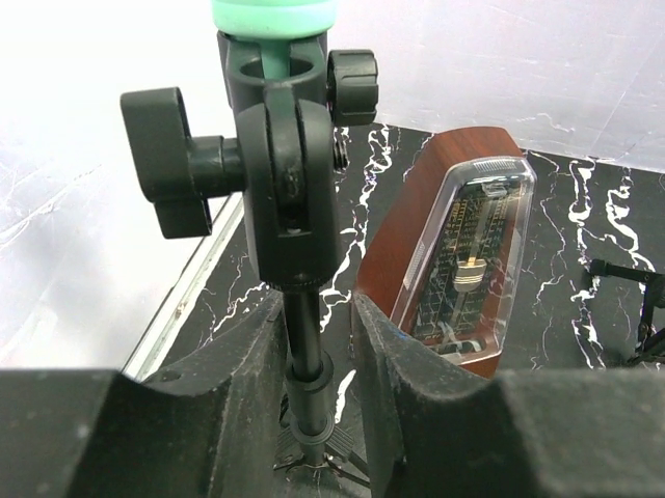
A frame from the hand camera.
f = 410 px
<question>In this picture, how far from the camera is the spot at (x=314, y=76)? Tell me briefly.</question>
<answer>The distance from the camera to the spot at (x=314, y=76) is 8.3 centimetres.</answer>
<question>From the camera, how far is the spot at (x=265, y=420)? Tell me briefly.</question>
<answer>Along the camera's viewing axis, the spot at (x=265, y=420) is 10.4 centimetres out.</answer>
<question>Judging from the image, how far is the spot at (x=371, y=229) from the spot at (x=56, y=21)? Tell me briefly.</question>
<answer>The real-world distance between the spot at (x=371, y=229) and the spot at (x=56, y=21) is approximately 29.1 centimetres.</answer>
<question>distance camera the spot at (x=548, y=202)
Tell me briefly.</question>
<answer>From the lens, the spot at (x=548, y=202) is about 43.2 centimetres away.</answer>
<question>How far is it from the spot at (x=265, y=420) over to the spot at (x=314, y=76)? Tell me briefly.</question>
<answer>The distance from the spot at (x=265, y=420) to the spot at (x=314, y=76) is 8.3 centimetres.</answer>
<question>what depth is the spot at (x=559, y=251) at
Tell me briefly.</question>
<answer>The spot at (x=559, y=251) sits 39.2 centimetres from the camera.</answer>
